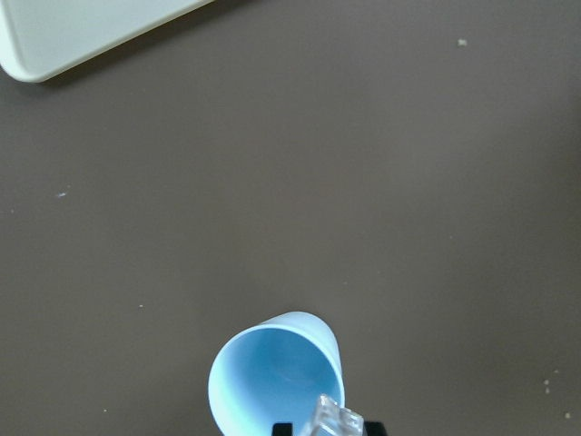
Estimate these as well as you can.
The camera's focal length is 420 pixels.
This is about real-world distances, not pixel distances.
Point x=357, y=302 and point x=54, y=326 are 10.1 inches apart.
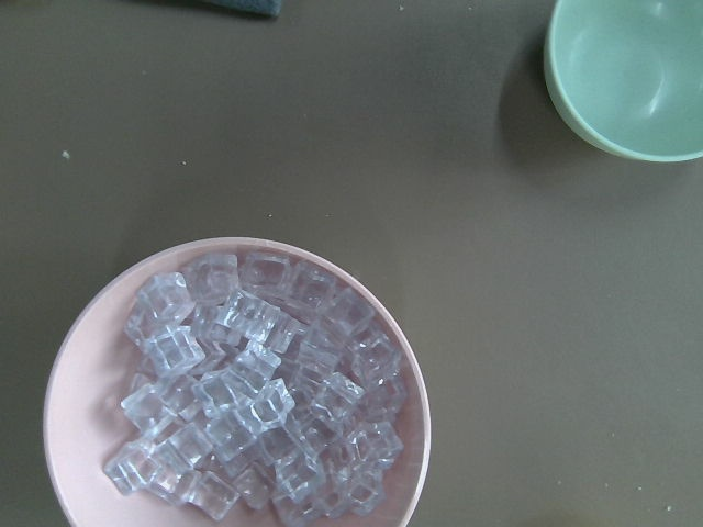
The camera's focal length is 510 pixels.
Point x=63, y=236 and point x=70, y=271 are 1.0 inches apart.
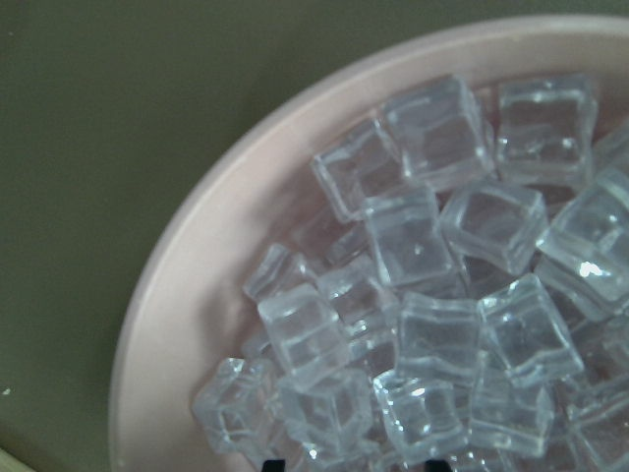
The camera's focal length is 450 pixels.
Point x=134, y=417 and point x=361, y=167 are 3.5 inches apart.
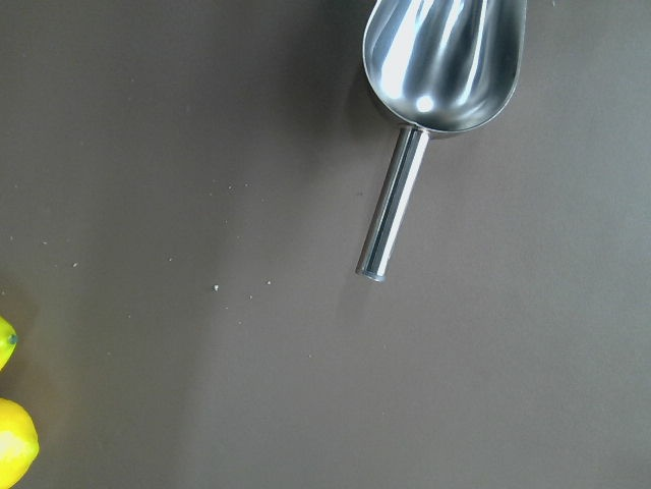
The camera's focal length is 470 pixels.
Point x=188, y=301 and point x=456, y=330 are 7.6 inches apart.
